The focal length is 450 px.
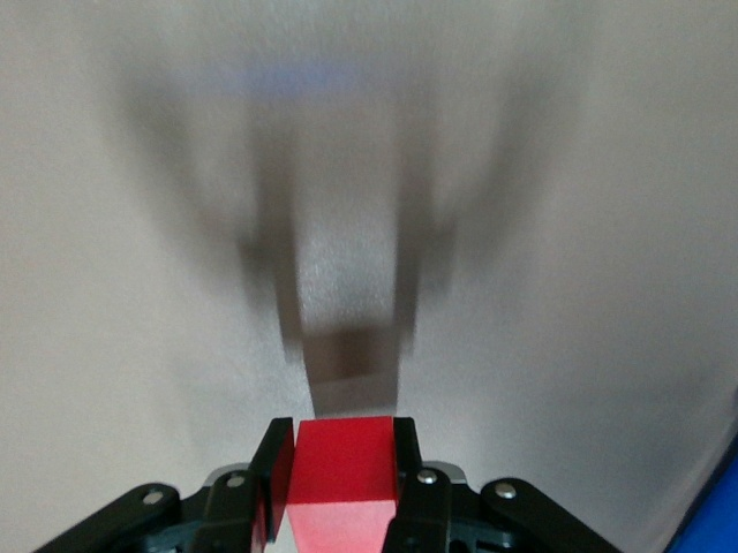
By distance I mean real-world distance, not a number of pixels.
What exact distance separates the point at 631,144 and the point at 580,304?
61 mm

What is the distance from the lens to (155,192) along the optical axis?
14.1cm

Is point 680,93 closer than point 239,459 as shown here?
Yes

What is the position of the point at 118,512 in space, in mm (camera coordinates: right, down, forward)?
(-59, 54, 102)

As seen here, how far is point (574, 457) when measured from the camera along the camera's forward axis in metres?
0.216

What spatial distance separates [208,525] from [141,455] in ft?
0.423

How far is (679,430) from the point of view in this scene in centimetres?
21.1

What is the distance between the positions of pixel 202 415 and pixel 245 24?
0.148 meters

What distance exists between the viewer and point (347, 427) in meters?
0.159

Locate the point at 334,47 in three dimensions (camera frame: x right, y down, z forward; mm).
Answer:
(-10, -65, 124)

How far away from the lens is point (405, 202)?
0.484 ft

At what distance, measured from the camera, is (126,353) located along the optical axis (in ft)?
0.558

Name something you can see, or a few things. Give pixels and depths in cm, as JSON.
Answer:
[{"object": "red cube", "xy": [343, 474], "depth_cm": 14.3}]

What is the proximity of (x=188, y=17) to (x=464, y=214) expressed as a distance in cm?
9.9

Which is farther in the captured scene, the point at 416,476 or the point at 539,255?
the point at 539,255

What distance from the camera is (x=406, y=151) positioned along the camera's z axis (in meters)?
0.139

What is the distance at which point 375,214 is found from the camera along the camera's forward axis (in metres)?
0.149
